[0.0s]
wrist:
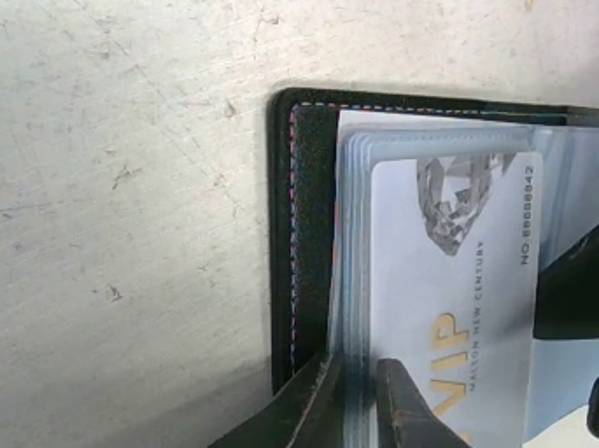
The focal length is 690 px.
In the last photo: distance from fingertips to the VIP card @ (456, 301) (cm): 3
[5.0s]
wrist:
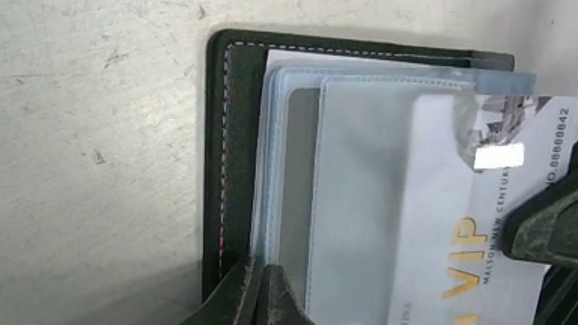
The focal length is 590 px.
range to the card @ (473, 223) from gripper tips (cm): 7
